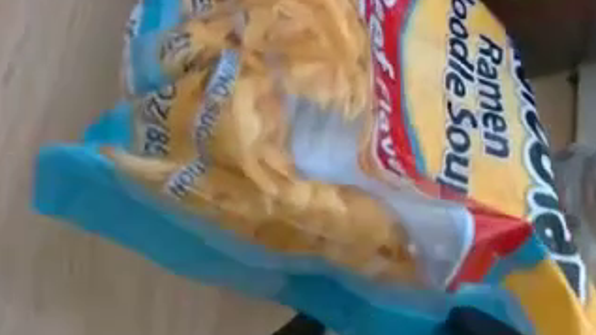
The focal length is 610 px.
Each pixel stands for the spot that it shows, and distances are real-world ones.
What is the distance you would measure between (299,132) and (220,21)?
0.072 ft

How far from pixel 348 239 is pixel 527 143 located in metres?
0.070

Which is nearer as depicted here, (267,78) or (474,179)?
(267,78)

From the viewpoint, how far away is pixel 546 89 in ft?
0.807

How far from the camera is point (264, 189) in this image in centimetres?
7.7

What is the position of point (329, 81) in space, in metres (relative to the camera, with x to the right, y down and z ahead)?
(0.005, -0.013, 0.092)

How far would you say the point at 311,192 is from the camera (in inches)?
3.11

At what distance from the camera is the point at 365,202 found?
81 mm

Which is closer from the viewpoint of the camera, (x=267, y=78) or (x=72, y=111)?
(x=267, y=78)

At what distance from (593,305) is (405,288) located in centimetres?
4.7

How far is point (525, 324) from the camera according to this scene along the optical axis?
105 millimetres

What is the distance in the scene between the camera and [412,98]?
4.78 inches

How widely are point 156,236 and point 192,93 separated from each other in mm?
20

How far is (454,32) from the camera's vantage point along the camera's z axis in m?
0.141

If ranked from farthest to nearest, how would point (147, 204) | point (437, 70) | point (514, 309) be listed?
point (437, 70)
point (514, 309)
point (147, 204)

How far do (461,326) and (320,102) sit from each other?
1.65 inches

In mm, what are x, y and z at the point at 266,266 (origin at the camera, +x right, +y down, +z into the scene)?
(-5, 14, 87)

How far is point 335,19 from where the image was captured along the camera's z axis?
99 mm

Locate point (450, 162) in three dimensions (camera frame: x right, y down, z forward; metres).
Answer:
(0.030, -0.001, 0.118)

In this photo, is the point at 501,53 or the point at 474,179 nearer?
the point at 474,179

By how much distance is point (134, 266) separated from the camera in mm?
135

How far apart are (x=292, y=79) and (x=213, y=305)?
0.074m

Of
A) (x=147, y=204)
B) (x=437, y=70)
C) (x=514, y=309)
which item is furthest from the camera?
(x=437, y=70)
